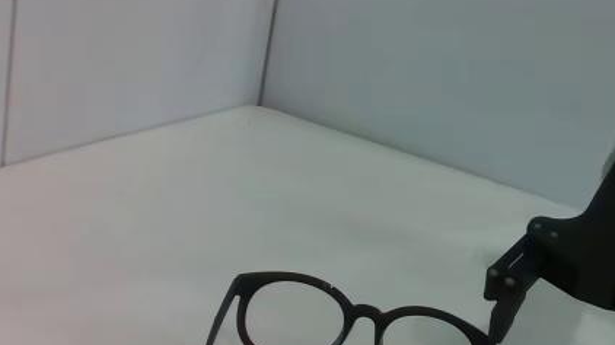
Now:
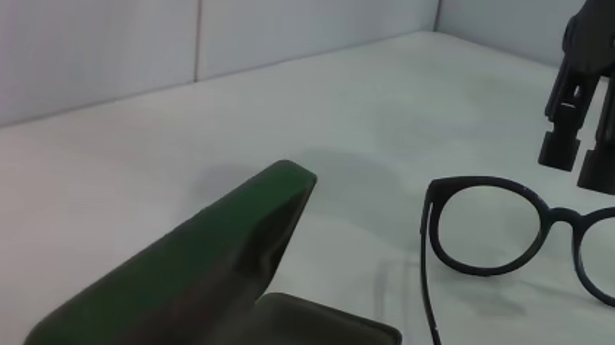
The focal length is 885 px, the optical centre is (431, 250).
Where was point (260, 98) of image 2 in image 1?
[72, 182]
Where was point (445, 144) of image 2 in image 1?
[264, 228]
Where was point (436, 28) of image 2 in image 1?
[260, 102]
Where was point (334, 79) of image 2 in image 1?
[152, 159]
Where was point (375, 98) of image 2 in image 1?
[195, 179]
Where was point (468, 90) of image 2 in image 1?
[290, 169]
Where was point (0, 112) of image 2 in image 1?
out of view
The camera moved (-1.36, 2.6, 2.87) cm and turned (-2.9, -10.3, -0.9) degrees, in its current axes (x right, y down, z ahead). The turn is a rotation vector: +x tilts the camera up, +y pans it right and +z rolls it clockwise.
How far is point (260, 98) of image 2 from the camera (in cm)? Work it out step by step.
Match in image 1: (72, 182)
Lens distortion: small
Without the rotation = (72, 182) rotated by (2.9, 10.3, 0.9) degrees = (247, 137)
Shift in y = 137 - 98 = 39 px
Pixels from centre = 137 - 250 = -113 px
Depth = (focal length * move down - pixels from centre * move ahead) / shift = (885 * 2.6 - (-113) * 2.87) / 39 = (2301 - (-324.31)) / 39 = 2625.31 / 39 = 67.3 cm
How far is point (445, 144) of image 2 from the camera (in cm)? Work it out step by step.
Match in image 1: (264, 228)
Lens distortion: small
Without the rotation = (264, 228) rotated by (2.9, 10.3, 0.9) degrees = (426, 182)
Shift in y = 182 - 144 = 38 px
Pixels from centre = 182 - 250 = -68 px
Depth = (focal length * move down - pixels from centre * move ahead) / shift = (885 * 2.6 - (-68) * 2.87) / 38 = (2301 - (-195.16)) / 38 = 2496.16 / 38 = 65.7 cm
